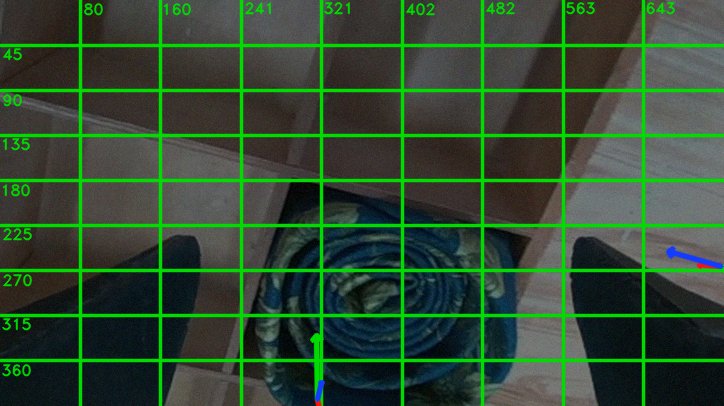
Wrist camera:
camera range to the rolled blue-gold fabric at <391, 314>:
22.3 centimeters
